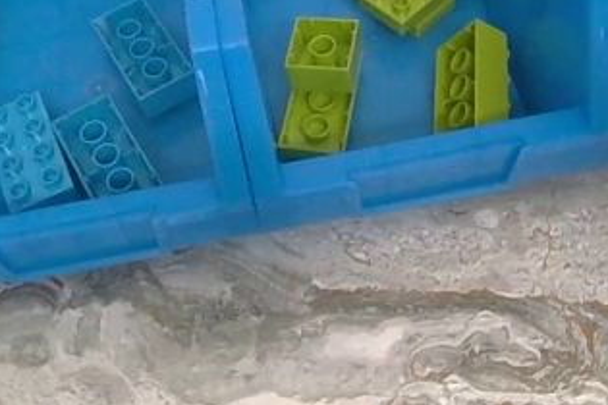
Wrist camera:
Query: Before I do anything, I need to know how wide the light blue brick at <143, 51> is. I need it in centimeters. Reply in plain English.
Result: Measured across, the light blue brick at <143, 51> comes to 3.1 centimeters.
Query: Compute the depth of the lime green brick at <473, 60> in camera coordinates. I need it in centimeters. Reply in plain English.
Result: From where the picture was taken, the lime green brick at <473, 60> is about 36.9 centimeters away.
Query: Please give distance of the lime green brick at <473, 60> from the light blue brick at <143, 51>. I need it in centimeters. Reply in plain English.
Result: distance from the lime green brick at <473, 60> to the light blue brick at <143, 51> is roughly 17.3 centimeters
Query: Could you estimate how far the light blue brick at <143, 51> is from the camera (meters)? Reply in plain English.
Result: Seen from the camera, the light blue brick at <143, 51> lies at a depth of 0.410 meters.
